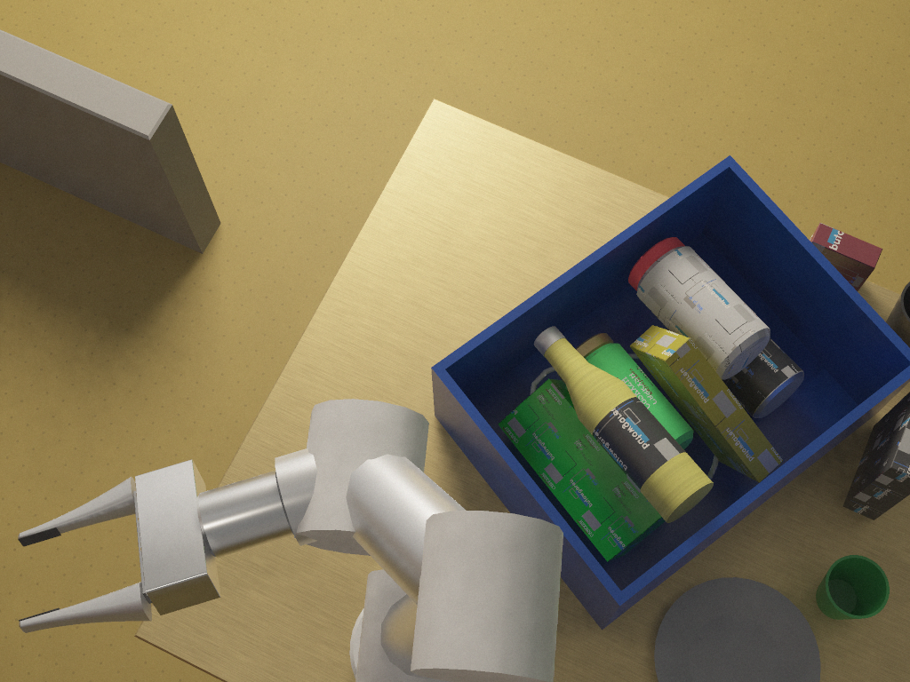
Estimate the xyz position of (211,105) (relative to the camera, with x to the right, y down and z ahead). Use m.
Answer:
(-0.440, -0.426, 2.349)

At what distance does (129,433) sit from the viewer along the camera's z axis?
2.14 m

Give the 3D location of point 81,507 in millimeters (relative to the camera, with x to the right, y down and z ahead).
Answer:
(-347, 155, 1207)

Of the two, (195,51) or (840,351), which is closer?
(840,351)

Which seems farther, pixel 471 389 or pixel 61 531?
pixel 471 389

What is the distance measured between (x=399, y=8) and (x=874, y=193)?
0.92 meters

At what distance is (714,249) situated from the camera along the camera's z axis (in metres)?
1.54

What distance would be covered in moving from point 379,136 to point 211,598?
1.32m

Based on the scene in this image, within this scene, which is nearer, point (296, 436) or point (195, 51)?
point (296, 436)

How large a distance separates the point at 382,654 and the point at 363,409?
0.828 ft

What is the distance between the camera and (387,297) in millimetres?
1526

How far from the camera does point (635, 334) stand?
4.939 feet

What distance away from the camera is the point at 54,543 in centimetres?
207.6

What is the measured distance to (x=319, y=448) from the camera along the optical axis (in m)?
1.16

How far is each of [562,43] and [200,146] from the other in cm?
68.5

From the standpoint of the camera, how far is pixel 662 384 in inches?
55.36

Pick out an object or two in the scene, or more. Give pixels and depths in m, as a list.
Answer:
- bottle [627,431]: 1.286 m
- cup [853,589]: 1.402 m

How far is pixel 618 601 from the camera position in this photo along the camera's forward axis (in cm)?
123.5
